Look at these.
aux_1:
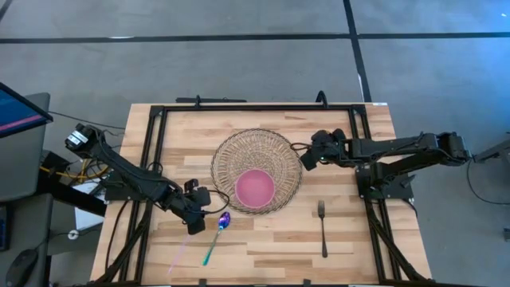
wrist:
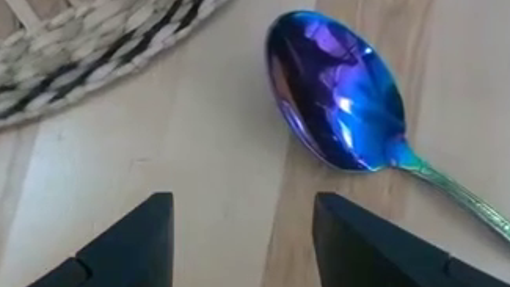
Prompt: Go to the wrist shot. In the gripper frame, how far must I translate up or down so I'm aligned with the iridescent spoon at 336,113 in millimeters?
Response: up by 4 mm

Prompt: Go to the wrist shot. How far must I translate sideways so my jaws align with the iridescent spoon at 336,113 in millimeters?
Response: right by 33 mm

